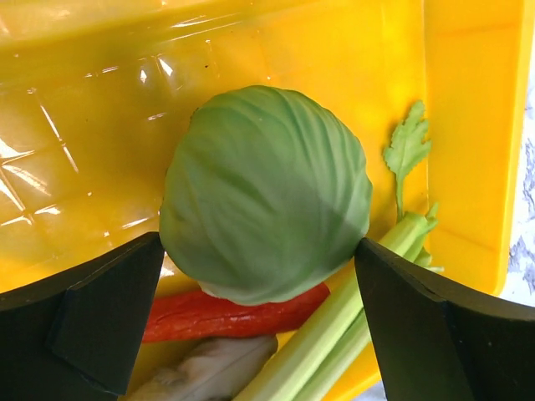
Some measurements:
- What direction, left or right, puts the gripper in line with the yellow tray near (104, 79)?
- Left.
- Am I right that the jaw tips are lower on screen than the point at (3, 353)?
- No.
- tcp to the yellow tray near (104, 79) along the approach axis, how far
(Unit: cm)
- 6.1 cm.
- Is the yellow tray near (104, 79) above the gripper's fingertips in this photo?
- Yes.
